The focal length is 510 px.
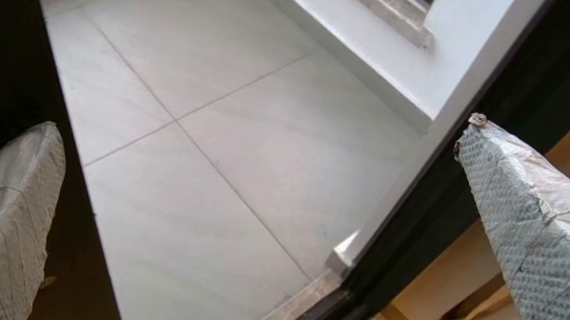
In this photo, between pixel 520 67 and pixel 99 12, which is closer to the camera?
pixel 520 67

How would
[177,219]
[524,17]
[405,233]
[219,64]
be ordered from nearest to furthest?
[524,17], [405,233], [177,219], [219,64]

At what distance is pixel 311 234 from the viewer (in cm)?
131.4

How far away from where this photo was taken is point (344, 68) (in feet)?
5.521

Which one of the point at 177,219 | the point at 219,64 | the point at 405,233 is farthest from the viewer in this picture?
the point at 219,64

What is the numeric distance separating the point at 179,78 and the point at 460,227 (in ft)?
3.181

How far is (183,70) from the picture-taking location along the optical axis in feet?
5.059

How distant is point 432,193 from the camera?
33.86 inches

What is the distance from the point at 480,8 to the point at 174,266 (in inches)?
37.43

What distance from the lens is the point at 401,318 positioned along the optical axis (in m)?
1.153

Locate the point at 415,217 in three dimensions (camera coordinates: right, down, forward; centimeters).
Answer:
(22.4, 10.2, 92.2)

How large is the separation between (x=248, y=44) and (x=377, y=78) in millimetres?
424

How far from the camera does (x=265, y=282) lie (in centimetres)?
121.6

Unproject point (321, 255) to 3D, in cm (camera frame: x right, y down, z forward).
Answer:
(8.6, 24.2, 128.9)

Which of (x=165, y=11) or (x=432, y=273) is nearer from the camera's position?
(x=432, y=273)

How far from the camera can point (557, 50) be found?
613mm

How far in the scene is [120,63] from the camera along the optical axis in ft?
4.944

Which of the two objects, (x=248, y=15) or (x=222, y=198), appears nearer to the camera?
(x=222, y=198)

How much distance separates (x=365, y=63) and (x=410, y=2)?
22.3 centimetres

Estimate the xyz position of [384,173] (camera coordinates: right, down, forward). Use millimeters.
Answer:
(273, 41, 1478)

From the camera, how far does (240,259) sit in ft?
4.053

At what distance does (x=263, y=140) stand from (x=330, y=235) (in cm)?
33.2

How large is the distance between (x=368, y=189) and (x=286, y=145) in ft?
0.848
